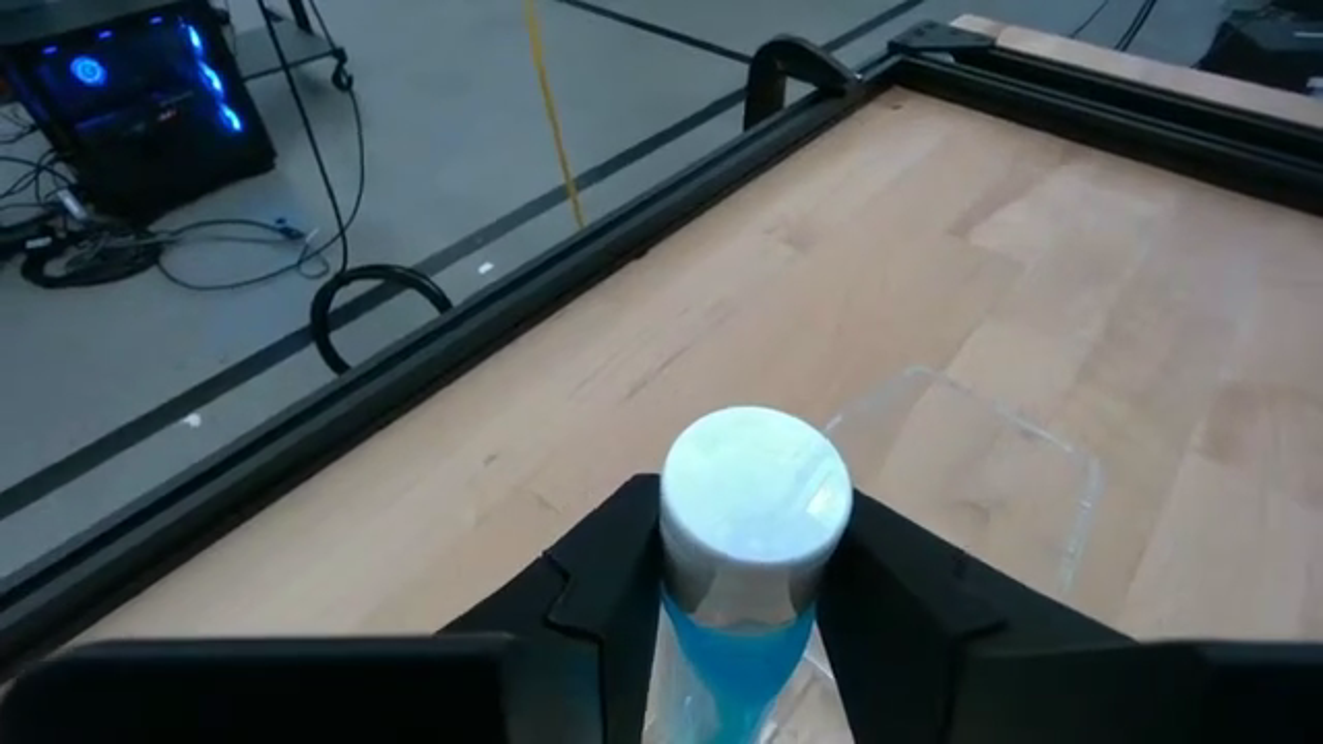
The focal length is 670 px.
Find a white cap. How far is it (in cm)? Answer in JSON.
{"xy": [755, 476], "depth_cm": 8.6}
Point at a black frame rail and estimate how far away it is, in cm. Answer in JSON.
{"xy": [1243, 151], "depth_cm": 39.3}
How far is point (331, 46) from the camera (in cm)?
233.5
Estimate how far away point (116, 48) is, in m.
1.699
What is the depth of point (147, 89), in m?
1.779
